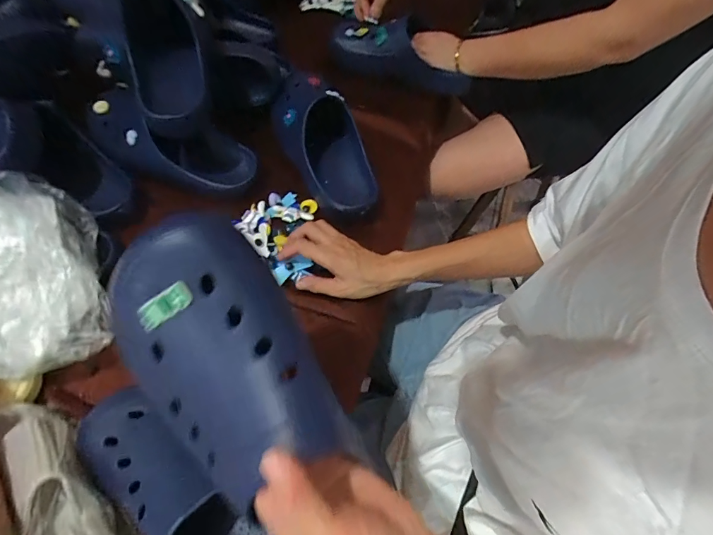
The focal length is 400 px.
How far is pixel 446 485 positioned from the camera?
0.415 m

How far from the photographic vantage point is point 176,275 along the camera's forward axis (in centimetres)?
22.8

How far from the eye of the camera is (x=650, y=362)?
0.178 meters

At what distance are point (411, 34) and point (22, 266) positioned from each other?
0.702 meters

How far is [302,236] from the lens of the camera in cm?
51.0

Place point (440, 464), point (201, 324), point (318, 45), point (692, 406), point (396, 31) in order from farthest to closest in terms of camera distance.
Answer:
1. point (318, 45)
2. point (396, 31)
3. point (440, 464)
4. point (201, 324)
5. point (692, 406)

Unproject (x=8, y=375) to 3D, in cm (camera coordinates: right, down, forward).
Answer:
(-36.4, 11.3, 41.9)

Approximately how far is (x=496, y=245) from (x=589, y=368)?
0.287 metres

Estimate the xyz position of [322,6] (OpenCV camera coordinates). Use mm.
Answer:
(-75, -572, 878)

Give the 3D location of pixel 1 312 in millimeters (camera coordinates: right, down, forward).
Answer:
(-385, 49, 434)

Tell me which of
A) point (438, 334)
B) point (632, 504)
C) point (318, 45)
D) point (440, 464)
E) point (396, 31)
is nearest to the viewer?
point (632, 504)

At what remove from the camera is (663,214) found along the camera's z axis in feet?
0.705

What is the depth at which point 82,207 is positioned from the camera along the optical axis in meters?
0.535

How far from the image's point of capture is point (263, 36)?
30.14 inches

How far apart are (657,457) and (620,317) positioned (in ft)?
0.216

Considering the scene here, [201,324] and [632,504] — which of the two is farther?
[201,324]

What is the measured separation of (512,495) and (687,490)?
136mm

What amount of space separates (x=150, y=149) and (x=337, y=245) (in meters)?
0.310

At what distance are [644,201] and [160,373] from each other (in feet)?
1.028

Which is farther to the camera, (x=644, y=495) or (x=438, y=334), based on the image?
(x=438, y=334)

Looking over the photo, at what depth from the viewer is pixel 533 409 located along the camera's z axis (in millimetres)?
250

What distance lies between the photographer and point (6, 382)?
16.81 inches

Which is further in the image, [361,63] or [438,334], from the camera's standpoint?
[361,63]
